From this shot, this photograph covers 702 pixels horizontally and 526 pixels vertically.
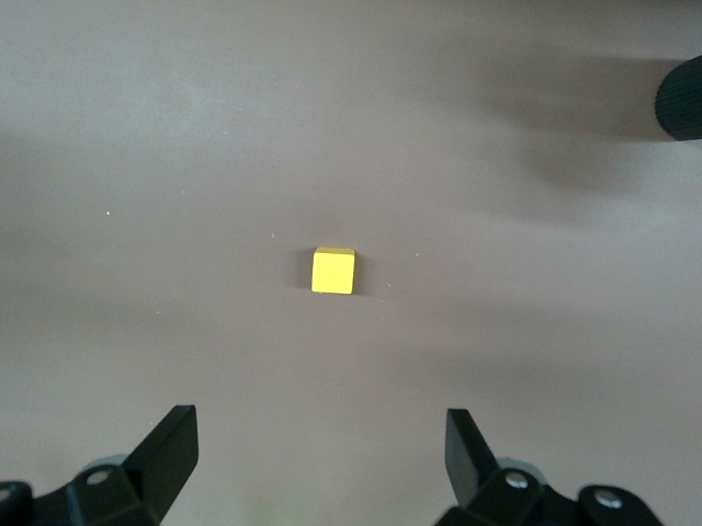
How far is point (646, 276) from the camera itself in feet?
1.85

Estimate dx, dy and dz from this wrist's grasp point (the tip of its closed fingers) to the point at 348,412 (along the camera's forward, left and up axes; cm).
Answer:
(44.4, -0.3, -15.3)

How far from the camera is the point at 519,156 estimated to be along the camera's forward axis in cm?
53.8

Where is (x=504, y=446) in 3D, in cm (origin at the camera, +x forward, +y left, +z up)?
(61.3, -21.8, -26.5)

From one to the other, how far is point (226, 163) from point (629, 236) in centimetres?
53.4

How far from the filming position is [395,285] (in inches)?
22.54

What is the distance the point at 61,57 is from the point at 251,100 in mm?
242

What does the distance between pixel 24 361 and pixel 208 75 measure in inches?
18.94

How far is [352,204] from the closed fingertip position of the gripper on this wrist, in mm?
413

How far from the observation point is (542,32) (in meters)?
0.51

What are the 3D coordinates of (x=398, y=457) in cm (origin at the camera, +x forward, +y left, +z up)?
(62.0, -6.6, -28.3)

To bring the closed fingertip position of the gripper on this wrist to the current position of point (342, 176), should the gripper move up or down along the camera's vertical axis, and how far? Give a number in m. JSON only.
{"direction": "up", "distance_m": 0.173}

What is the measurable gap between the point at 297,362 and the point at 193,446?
17.77 inches

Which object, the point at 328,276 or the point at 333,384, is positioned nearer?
the point at 328,276

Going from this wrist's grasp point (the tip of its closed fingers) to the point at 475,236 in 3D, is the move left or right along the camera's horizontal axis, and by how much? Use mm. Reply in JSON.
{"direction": "right", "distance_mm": 171}

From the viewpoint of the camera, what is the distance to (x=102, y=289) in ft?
1.91

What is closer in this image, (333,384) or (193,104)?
(193,104)

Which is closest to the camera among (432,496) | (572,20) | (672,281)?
(572,20)

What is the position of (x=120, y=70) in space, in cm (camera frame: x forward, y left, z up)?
(52.7, 29.3, 24.4)

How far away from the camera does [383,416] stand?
608mm

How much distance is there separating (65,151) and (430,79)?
478mm

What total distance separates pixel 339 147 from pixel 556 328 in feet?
1.25

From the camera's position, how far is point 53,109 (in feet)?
1.76

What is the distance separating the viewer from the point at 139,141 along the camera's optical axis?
0.54m

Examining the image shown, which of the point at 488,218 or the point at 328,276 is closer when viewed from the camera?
the point at 328,276

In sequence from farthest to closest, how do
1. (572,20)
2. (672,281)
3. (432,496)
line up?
1. (432,496)
2. (672,281)
3. (572,20)

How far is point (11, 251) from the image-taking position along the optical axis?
1.879 feet
